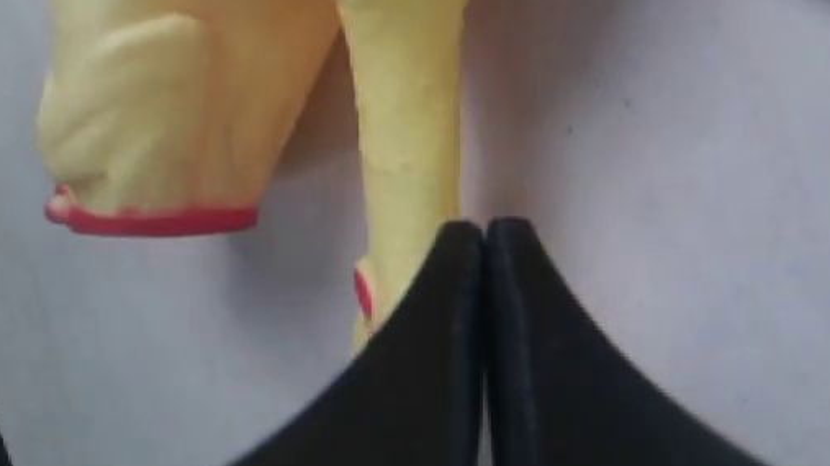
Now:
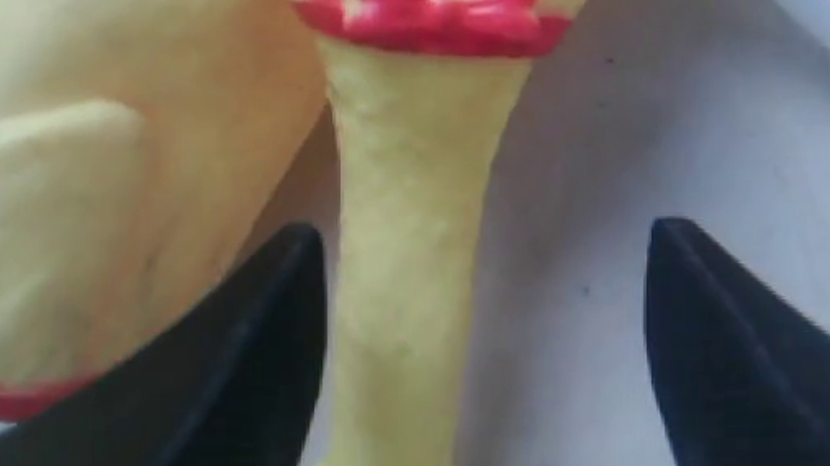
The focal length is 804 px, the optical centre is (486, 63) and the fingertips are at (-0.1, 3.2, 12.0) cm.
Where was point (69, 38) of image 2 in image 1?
out of view
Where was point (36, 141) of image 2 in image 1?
[131, 46]
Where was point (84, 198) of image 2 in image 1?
[171, 83]
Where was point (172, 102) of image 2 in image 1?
[225, 11]
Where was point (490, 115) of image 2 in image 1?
out of view
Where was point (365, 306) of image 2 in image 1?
[377, 142]
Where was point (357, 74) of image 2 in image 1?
out of view
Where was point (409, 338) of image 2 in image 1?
[410, 160]
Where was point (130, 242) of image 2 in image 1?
[210, 113]
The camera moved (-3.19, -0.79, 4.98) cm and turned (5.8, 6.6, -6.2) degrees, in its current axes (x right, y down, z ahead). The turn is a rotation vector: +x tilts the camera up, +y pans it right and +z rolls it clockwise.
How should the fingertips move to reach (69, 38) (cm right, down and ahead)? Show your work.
In image 1: out of view, so can't triangulate
Estimated depth ≈ 13.6 cm
Right of the camera = (x − centre x) × depth / focal length = (69 − 486) × 13.6 / 804 = -7.1 cm
Down from the camera = (y − centre y) × depth / focal length = (38 − 63) × 13.6 / 804 = -0.4 cm
From the fingertips = (right, down, depth) − fingertips = (-7.1, -0.4, 13.6) − (-0.1, 3.2, 12.0) = (-7.0, -3.6, 1.6) cm
Is that point where the fingertips would close? no
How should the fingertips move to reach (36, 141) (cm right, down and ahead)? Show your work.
In image 1: (131, 46)
Lens distortion: small
Corrected for the turn = (131, 46) rotated by (-5.8, -6.6, 6.2) degrees = (13, 83)
Parallax in y = 83 − 141 = -58 px
Pixels from centre = 83 − 63 = 20 px
Depth = (focal length × move down − pixels from centre × move ahead) / parallax = (804 × (-0.79) − 20 × 4.98) / (-58) = (-635.16 − 99.6) / (-58) = -734.76 / (-58) = 12.7 cm
Right of the camera = (x − centre x) × depth / focal length = (36 − 486) × 12.7 / 804 = -7.1 cm
Down from the camera = (y − centre y) × depth / focal length = (141 − 63) × 12.7 / 804 = 1.2 cm
From the fingertips = (right, down, depth) − fingertips = (-7.1, 1.2, 12.7) − (-0.1, 3.2, 12.0) = (-7.0, -2.0, 0.7) cm
Is that point where the fingertips would close? no
